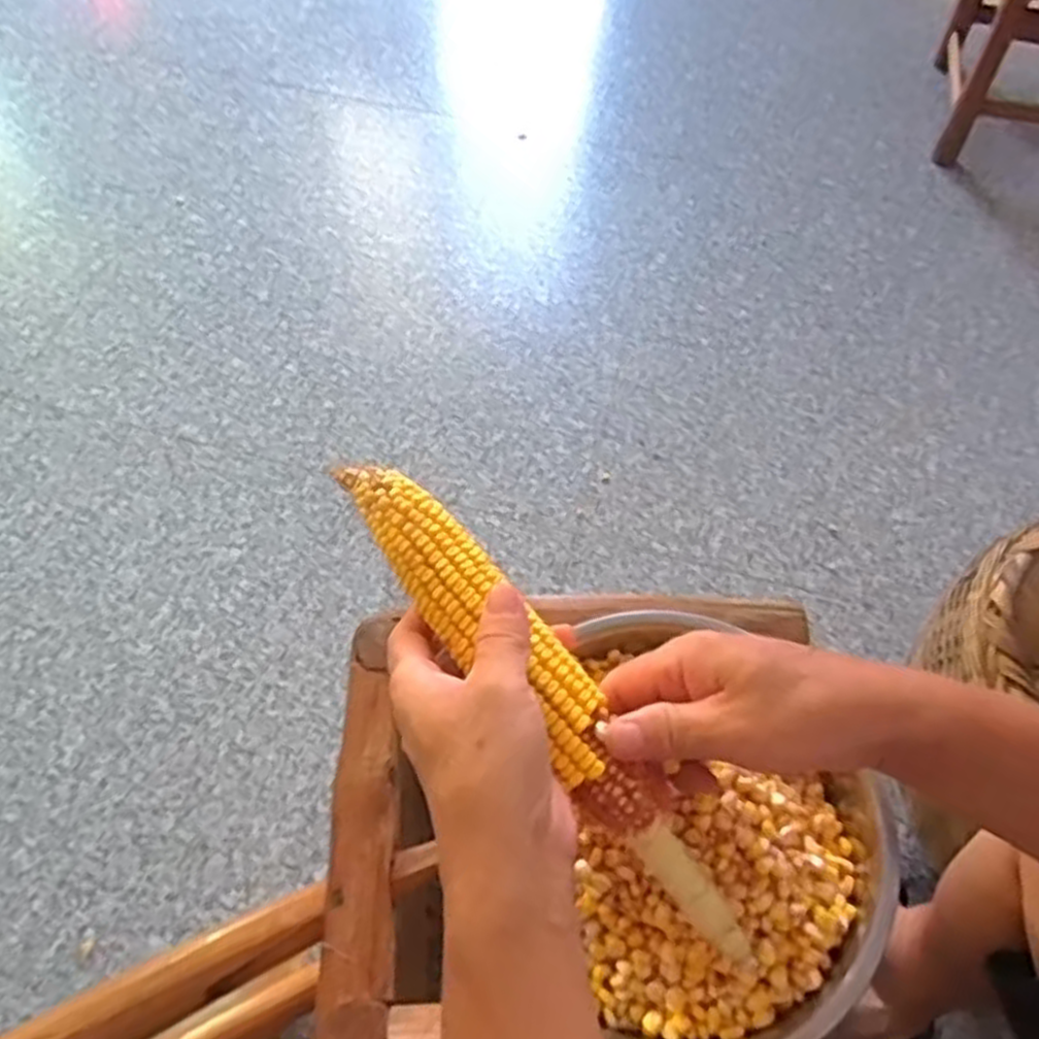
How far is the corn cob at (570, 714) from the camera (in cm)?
39.4
